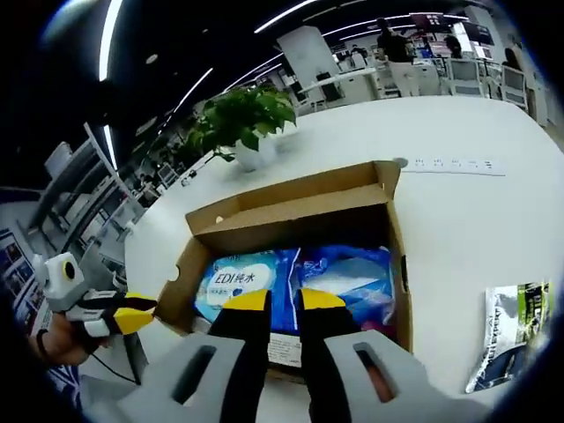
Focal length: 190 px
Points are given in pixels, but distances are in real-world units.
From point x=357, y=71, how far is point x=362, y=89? 1.5ft
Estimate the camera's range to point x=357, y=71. 7.5ft
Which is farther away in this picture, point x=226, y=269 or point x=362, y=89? point x=362, y=89
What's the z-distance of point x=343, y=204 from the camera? 0.6ft
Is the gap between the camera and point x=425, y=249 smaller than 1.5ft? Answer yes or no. yes
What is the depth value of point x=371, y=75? 7.0ft
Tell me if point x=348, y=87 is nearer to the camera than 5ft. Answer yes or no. no
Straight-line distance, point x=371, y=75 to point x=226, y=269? 10.7ft
